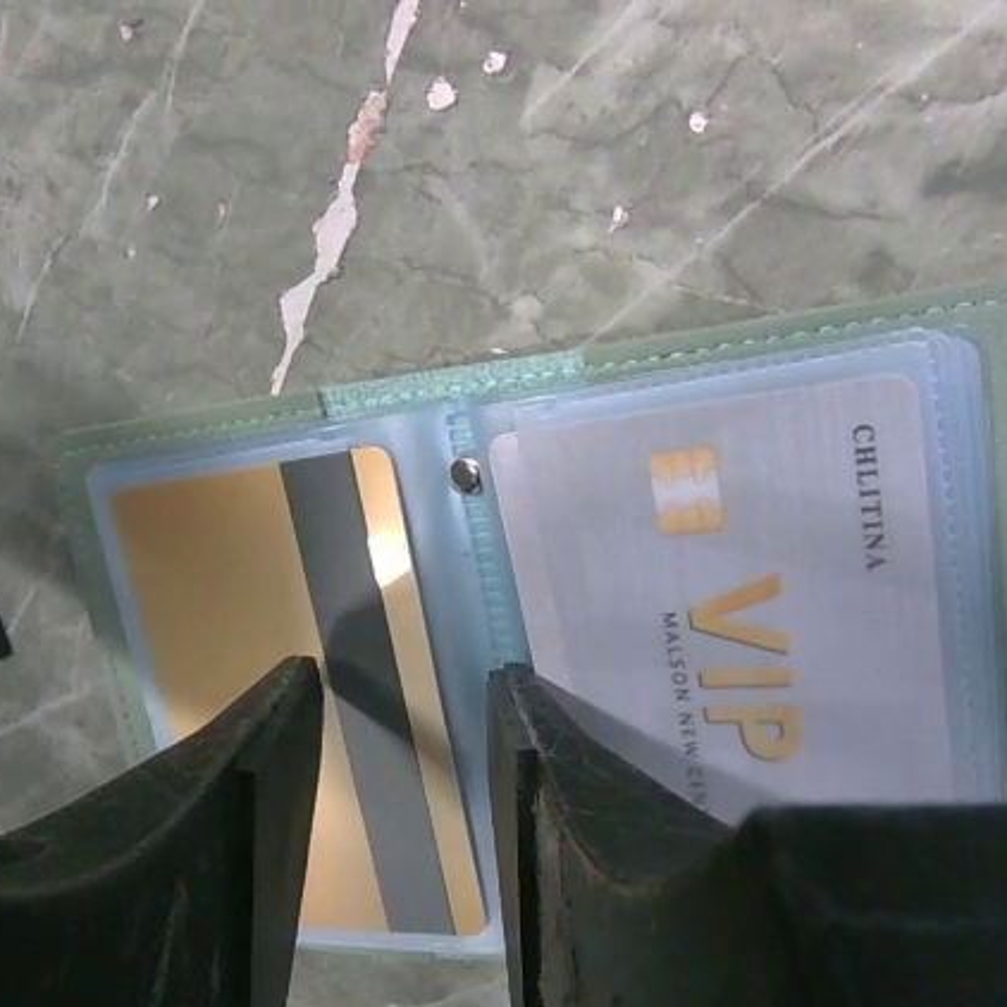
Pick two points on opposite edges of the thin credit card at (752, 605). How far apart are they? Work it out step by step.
Physical size ≈ 5.7 cm
Edge pixels: (529, 631), (937, 584)
Size in pixels = √((937 − 529)² + (631 − 584)²) = 411 px
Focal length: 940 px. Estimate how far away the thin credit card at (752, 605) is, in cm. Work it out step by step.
Distance from the camera = focal length × physical size / size in pixels = 940 × 5.7 / 411 = 13.0 cm
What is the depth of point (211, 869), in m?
0.090
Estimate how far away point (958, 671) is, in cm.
12.7
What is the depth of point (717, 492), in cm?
13.1
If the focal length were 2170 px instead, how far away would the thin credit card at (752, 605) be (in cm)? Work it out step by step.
Distance from the camera = focal length × physical size / size in pixels = 2170 × 5.7 / 411 = 30.1 cm
